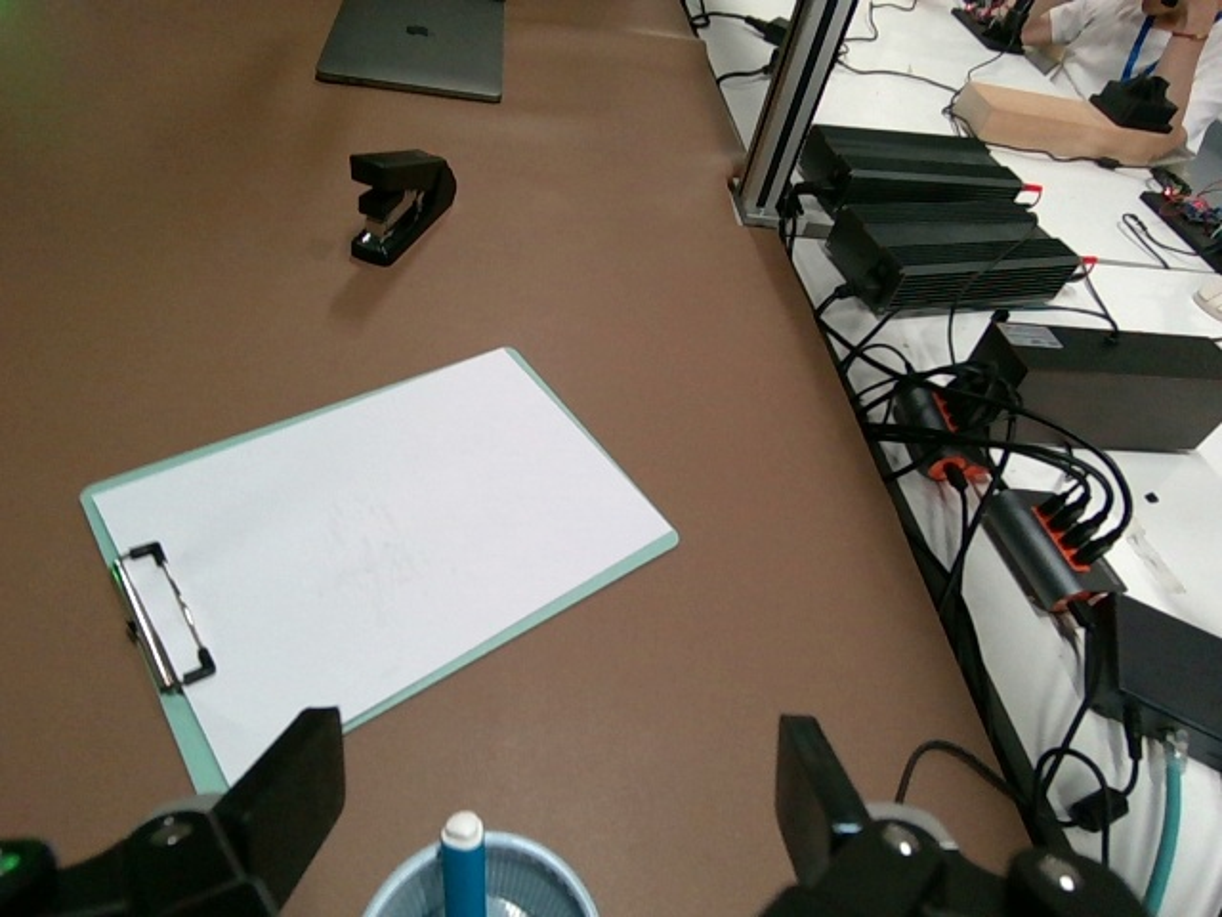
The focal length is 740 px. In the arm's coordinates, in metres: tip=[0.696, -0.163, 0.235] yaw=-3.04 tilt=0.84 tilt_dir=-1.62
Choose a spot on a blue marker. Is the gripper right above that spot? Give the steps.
Blue marker: at (464, 864)
Where the gripper would land: (516, 894)
Error right in the image: about -0.021 m
Error up in the image: about 0.000 m
Image right, in the arm's axes = (cos(yaw), sin(yaw)) = (cos(-3.04), sin(-3.04)) = (-0.995, -0.101)
Image up, in the arm's axes = (-sin(yaw), cos(yaw)) = (0.101, -0.995)
Move = error right * image right + error up * image up = -0.021 * (-0.995, -0.101) + 0.000 * (0.101, -0.995) = (0.021, 0.002) m
New position = tip + move = (0.696, -0.163) + (0.021, 0.002) = (0.717, -0.161) m
Length of the move = sqrt(0.021^2 + 0.002^2) = 0.021 m
Lined up (within 0.02 m)? 0.021 >= 0.02, so no
